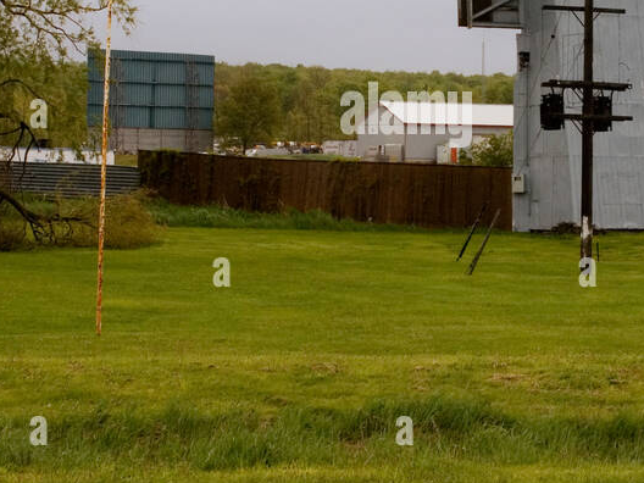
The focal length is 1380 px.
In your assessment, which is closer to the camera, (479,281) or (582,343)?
(582,343)

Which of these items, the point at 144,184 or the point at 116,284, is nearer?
the point at 116,284

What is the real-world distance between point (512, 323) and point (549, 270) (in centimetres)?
1207

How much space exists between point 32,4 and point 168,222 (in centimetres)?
1688

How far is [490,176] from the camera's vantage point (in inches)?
1971

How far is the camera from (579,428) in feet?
46.4

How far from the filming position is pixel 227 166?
61.5 meters

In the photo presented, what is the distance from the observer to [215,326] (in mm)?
20787

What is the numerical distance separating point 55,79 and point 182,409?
24491mm

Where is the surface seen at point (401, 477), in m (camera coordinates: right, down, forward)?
(0.68, 2.00, 11.84)

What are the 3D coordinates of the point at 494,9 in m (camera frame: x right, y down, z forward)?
(5.99, -8.06, 47.44)

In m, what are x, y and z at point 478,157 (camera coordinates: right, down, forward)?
(7.88, -4.19, 69.02)

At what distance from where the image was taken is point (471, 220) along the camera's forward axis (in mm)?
50130

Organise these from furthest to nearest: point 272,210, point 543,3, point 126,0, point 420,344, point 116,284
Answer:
point 272,210
point 543,3
point 126,0
point 116,284
point 420,344

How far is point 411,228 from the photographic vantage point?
5121 centimetres

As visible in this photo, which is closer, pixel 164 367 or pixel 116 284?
pixel 164 367

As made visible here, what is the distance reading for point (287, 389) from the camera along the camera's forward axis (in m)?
15.4

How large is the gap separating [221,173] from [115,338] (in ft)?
142

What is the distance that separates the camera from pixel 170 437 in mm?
13872

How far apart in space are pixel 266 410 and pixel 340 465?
2.19 m

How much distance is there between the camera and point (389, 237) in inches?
1838

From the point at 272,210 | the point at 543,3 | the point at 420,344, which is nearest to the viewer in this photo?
the point at 420,344

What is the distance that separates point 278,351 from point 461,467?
6.11 m
